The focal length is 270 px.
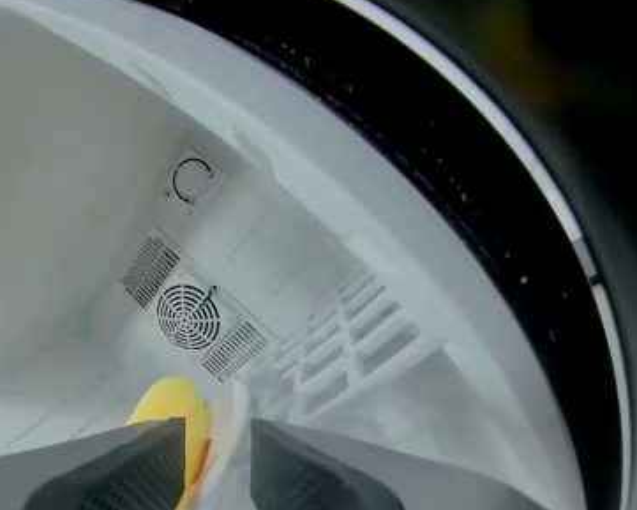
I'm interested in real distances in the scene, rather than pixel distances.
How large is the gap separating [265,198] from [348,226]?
0.636 feet

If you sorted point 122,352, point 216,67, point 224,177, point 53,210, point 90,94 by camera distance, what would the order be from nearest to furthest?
point 216,67, point 90,94, point 53,210, point 224,177, point 122,352

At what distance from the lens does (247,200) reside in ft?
0.834

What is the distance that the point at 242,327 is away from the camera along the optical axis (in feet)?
0.901

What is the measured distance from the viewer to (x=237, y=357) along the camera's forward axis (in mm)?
281

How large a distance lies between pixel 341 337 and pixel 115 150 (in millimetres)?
223

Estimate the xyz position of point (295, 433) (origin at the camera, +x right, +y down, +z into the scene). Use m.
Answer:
(-0.004, 0.067, 0.091)

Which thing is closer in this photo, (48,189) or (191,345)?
(48,189)

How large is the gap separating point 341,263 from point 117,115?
22.9 centimetres

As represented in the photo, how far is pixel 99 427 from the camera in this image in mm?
209

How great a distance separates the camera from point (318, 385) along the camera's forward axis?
135mm

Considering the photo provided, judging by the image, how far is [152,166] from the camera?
230 mm

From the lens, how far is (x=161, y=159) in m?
0.234

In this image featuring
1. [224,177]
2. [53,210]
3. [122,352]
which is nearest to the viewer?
[53,210]

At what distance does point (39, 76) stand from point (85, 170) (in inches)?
3.54

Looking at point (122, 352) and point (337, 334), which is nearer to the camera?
point (337, 334)

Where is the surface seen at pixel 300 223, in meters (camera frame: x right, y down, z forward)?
(-0.016, -0.030, 0.257)

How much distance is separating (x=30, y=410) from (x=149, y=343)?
6.77 inches

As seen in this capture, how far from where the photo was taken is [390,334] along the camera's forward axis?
0.120m

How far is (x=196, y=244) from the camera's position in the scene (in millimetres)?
260

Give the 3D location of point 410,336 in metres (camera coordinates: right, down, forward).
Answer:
(0.038, 0.031, 0.109)

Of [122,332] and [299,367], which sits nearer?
[299,367]

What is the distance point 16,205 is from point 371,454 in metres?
0.249
